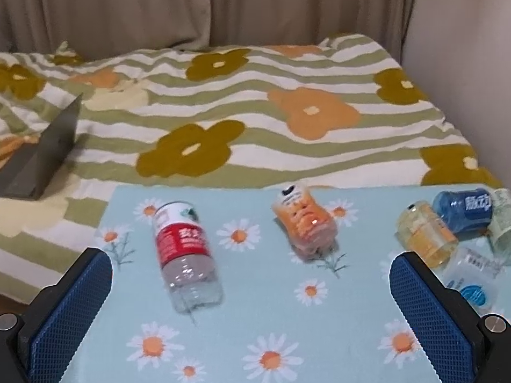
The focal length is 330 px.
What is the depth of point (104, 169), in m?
0.847
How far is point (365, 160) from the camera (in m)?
0.747
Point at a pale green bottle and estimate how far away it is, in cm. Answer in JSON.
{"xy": [509, 229], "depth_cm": 36.4}
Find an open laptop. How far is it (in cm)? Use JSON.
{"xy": [40, 162], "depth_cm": 71.2}
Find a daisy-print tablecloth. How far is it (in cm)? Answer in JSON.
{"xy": [271, 361], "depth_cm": 31.1}
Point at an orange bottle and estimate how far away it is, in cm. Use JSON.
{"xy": [304, 225], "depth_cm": 39.8}
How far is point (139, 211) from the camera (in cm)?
48.4
